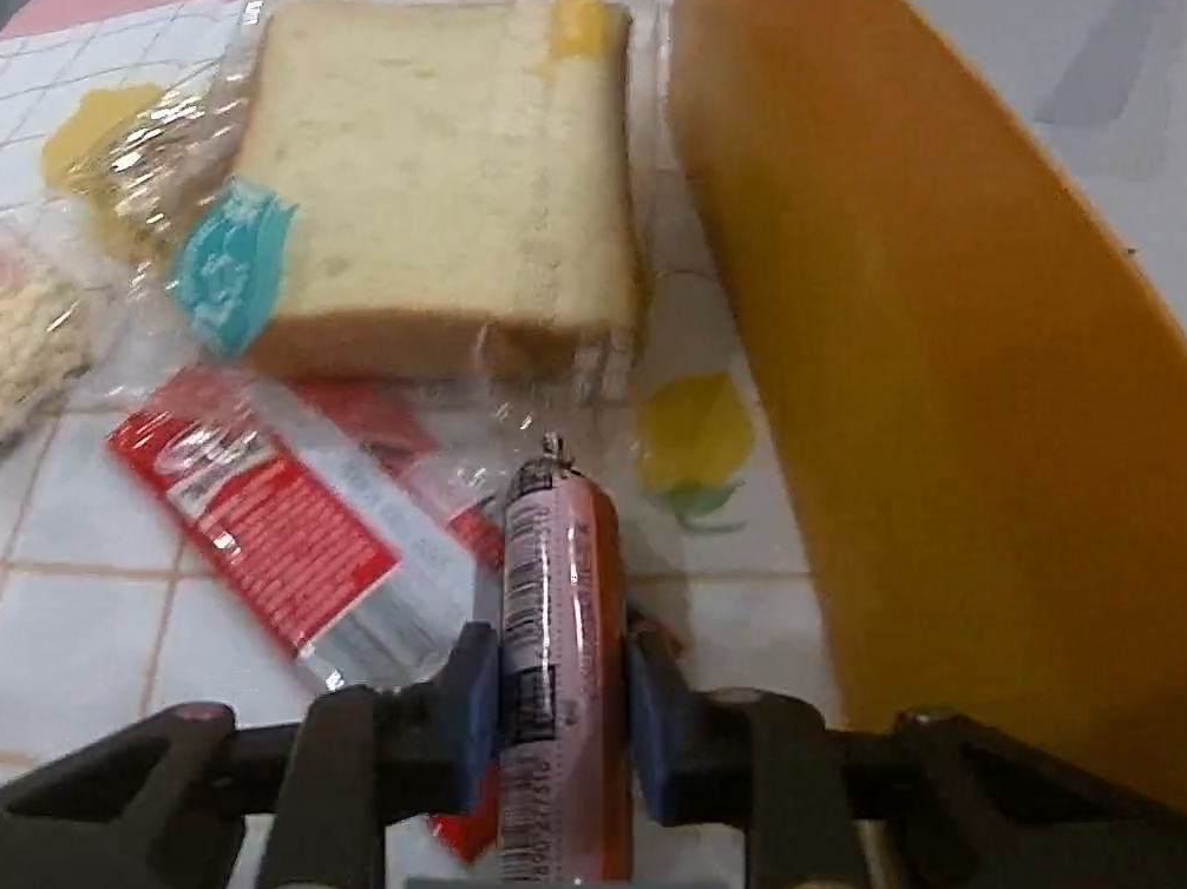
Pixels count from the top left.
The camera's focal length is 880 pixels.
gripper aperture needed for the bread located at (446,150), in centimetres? 7.6 cm
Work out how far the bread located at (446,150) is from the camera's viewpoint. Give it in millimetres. 179 mm
